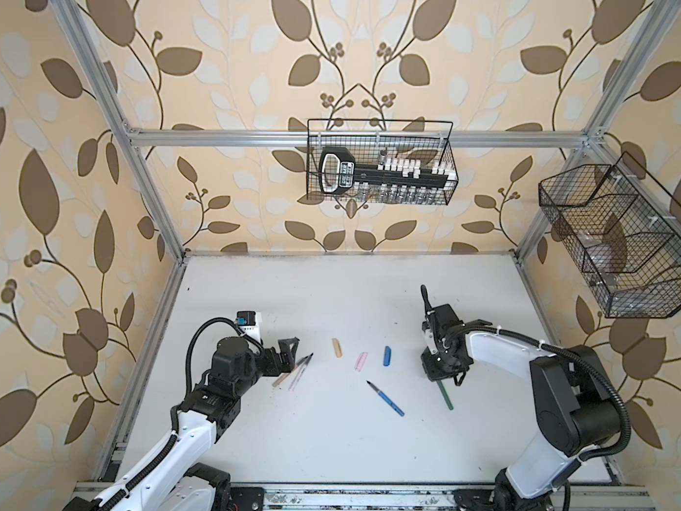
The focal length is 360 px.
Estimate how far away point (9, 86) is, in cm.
62.1
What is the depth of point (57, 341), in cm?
73.2
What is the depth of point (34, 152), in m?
0.675
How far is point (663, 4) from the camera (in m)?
0.708
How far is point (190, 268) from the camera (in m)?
1.207
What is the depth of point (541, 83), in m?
0.842
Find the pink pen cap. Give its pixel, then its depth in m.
(361, 359), 0.966 m
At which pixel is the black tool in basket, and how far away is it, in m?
(339, 170), 0.845 m
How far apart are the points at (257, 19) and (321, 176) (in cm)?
34.1
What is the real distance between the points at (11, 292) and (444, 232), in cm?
111.8
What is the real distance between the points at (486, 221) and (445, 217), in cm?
13.7
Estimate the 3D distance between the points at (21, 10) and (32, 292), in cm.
51.5
